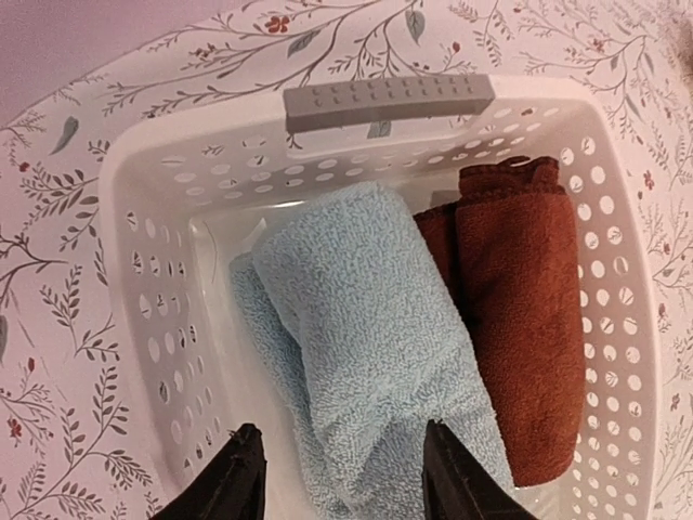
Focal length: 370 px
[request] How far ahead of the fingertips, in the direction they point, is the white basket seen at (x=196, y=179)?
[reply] About 3.0 in along the axis.
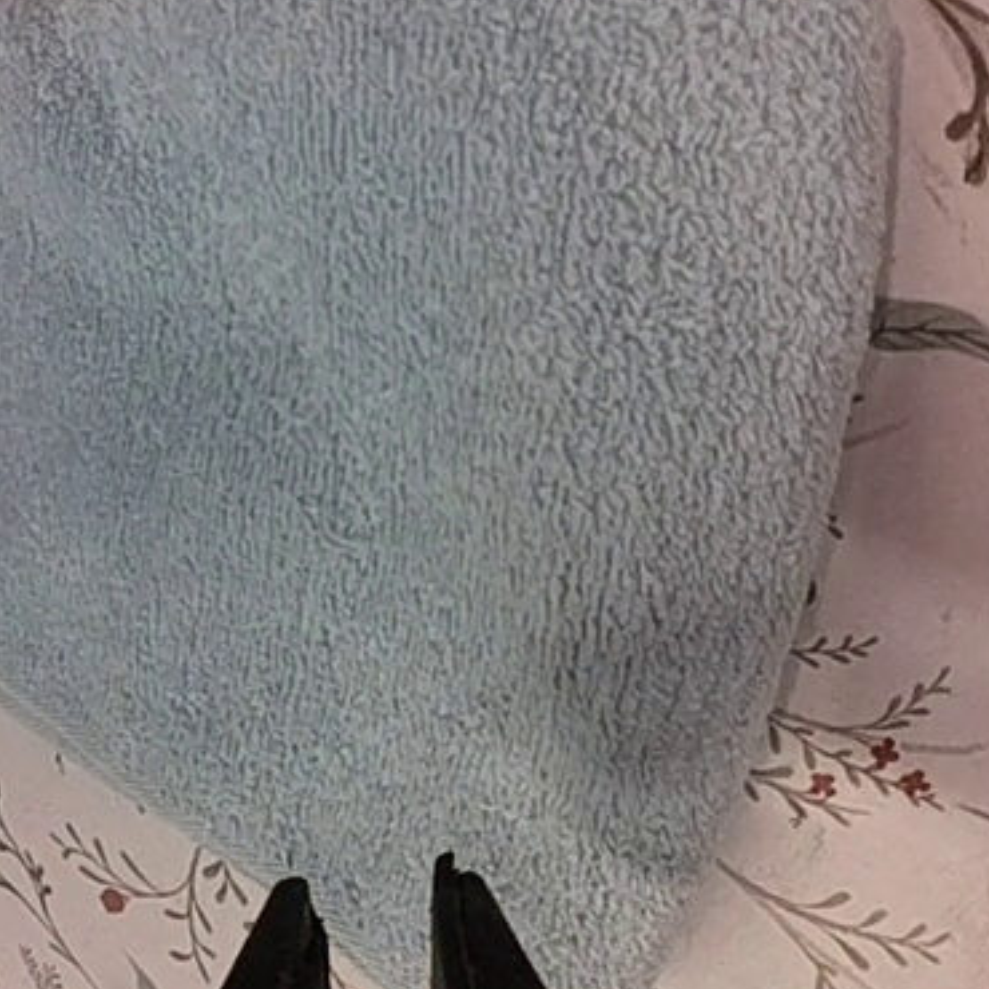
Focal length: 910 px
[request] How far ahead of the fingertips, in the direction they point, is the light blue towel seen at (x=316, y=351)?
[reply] About 2.4 in along the axis.
